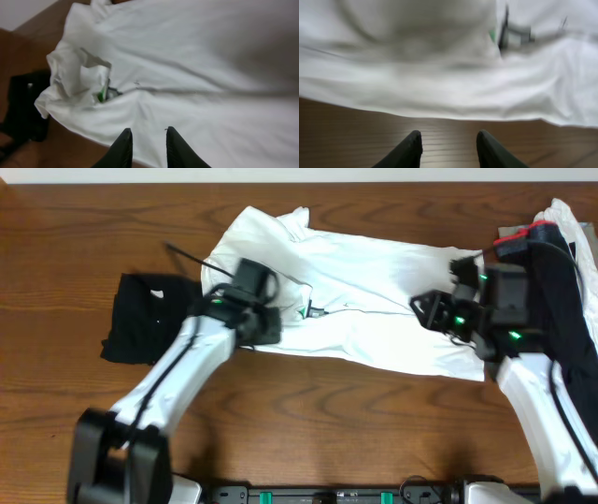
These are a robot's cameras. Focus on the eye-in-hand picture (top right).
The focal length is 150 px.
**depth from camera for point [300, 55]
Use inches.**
Somewhere near 5.6 inches.

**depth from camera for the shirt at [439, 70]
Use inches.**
Somewhere near 6.8 inches.

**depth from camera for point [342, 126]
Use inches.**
Somewhere near 6.4 inches.

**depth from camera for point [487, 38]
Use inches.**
Somewhere near 7.1 inches.

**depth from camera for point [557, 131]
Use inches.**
Somewhere near 9.0 inches.

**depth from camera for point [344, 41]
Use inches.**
Somewhere near 5.8 inches.

